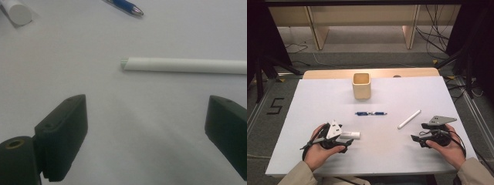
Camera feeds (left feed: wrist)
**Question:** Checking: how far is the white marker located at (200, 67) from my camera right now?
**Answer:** 15.2 cm

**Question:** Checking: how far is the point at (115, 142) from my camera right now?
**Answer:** 13.3 cm

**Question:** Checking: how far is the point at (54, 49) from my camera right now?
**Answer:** 20.3 cm

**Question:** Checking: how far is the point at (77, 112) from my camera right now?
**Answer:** 8.4 cm

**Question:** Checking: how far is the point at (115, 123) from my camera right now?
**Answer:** 14.3 cm

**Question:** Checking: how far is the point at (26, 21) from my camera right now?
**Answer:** 23.7 cm

